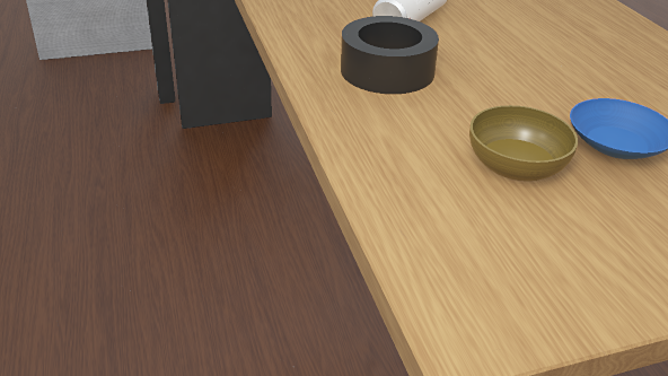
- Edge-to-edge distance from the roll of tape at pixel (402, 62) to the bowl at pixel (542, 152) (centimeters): 11.5
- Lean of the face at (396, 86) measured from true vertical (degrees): 0
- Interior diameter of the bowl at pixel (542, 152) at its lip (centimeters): 9.7
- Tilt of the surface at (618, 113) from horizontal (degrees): 44
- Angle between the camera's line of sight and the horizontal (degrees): 37
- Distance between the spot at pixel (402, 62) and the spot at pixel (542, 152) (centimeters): 18.5
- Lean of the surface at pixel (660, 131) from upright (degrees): 44
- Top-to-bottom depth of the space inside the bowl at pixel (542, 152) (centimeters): 3.1
